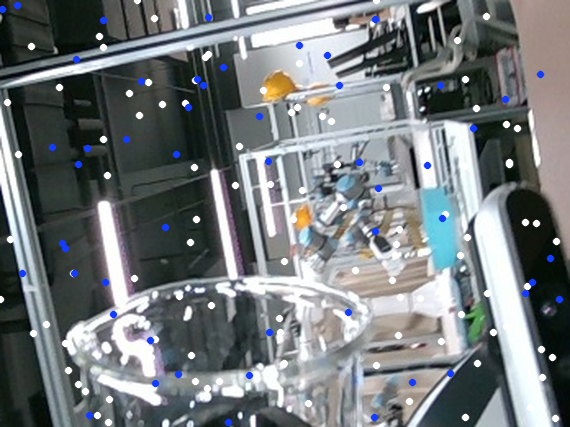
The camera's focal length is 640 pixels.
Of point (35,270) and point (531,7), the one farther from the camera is point (35,270).
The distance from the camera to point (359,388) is 10.8 centimetres.
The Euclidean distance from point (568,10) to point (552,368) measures 90.4 centimetres.
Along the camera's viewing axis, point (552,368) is 19.8 centimetres out.
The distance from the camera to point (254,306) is 13.2 centimetres.
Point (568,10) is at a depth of 94.7 centimetres.
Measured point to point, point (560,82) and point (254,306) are 105.9 centimetres apart.
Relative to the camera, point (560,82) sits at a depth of 104.9 centimetres.
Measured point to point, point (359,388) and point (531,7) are 119.3 centimetres apart.
